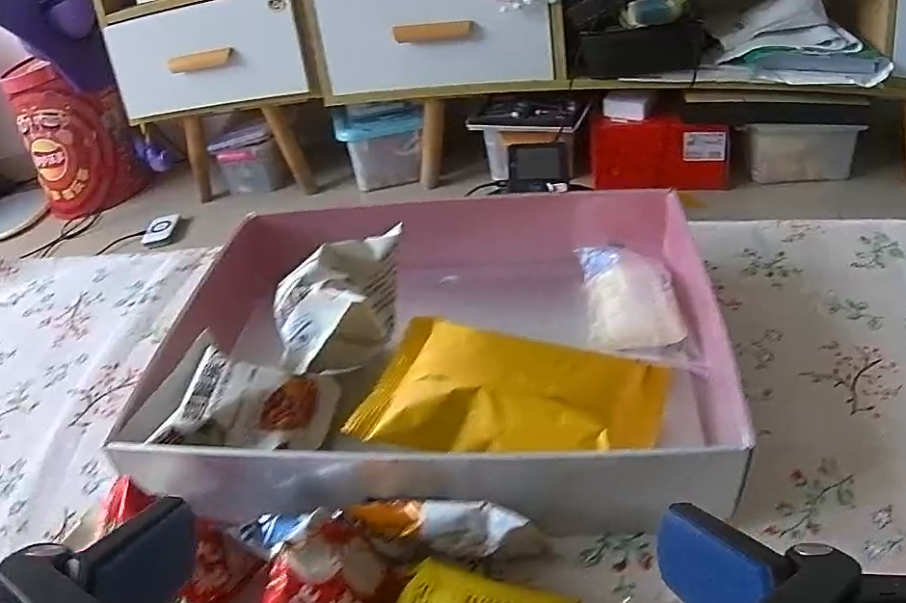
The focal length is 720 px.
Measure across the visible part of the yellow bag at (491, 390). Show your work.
Physical size: about 12.0 cm
Opposite edges: (380, 378), (664, 411)
Size in pixels = sqrt((664 - 380)^2 + (411 - 378)^2) = 286 px
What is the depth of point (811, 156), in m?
1.08
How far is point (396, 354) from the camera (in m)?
0.31
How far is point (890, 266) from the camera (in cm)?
37.7
